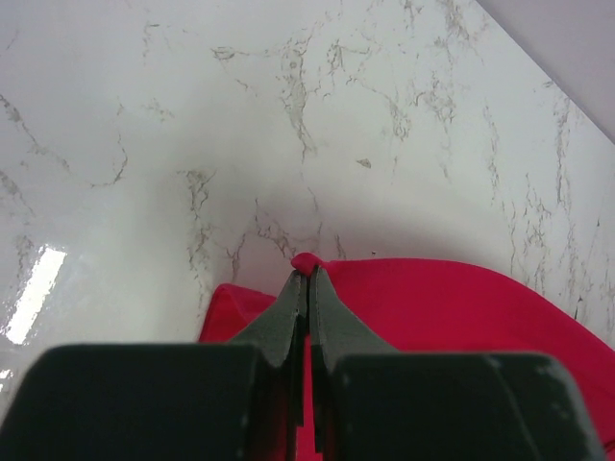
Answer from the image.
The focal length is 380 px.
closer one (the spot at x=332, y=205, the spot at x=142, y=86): spot at x=142, y=86
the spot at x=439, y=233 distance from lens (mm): 291
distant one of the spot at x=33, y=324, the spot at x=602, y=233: spot at x=602, y=233
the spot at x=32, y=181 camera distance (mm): 173
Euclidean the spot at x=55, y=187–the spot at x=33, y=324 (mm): 65
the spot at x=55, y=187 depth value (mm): 177
